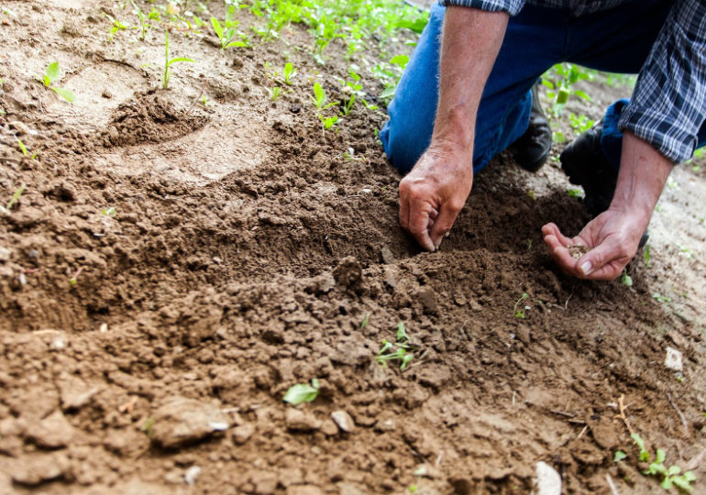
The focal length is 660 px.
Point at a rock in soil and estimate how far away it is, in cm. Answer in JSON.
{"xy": [185, 422], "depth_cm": 65.8}
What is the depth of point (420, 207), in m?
0.914
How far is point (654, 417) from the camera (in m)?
0.825
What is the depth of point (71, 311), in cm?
74.3
